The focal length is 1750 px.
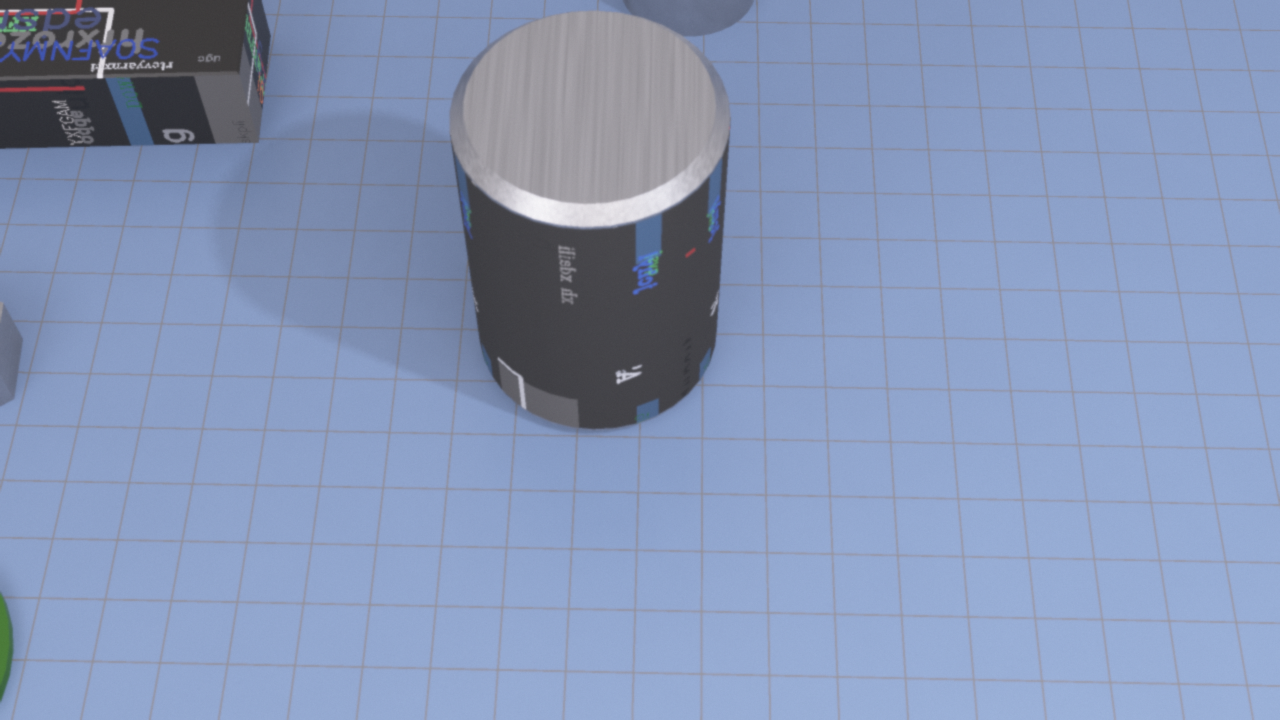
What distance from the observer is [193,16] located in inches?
22.58

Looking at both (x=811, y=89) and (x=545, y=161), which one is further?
(x=811, y=89)

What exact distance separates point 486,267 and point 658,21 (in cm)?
17.1

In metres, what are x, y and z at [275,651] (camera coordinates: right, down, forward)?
(-0.103, 0.082, 0.492)

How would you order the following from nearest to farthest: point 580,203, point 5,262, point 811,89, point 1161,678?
point 580,203
point 1161,678
point 5,262
point 811,89

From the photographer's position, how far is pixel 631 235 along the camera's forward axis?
44.5 cm

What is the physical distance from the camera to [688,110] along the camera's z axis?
455 mm

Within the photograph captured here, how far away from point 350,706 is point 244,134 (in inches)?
8.14

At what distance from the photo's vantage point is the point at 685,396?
531 mm

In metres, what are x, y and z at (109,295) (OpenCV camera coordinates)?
(-0.169, -0.021, 0.557)

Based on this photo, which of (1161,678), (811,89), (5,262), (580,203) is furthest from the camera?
(811,89)

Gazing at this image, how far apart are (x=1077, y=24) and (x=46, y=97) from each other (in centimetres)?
35.4

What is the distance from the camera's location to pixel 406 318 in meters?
0.552

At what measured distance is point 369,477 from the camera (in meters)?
0.521

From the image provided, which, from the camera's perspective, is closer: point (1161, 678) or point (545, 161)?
point (545, 161)

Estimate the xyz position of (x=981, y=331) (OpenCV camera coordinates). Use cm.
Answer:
(10.7, -0.9, 54.9)

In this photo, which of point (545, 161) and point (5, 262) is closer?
point (545, 161)

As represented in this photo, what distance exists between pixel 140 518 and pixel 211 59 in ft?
0.499

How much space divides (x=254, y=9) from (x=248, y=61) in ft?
0.075

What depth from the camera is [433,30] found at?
61.8 centimetres

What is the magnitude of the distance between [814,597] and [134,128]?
0.901ft

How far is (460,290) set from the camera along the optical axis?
55.8 centimetres

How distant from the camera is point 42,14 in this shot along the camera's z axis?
57.4cm
